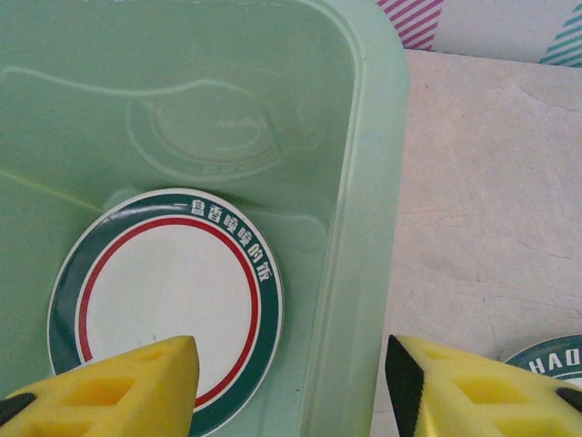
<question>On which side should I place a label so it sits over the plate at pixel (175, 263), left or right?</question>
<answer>left</answer>
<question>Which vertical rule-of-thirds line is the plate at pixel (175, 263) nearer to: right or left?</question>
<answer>left</answer>
